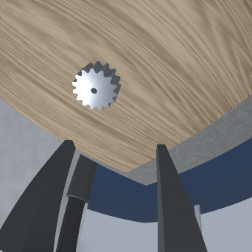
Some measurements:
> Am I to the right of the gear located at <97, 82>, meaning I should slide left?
yep
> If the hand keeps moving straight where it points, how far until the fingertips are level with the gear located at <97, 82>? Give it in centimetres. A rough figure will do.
The along-axis distance from the fingertips to the gear located at <97, 82> works out to 3 centimetres.
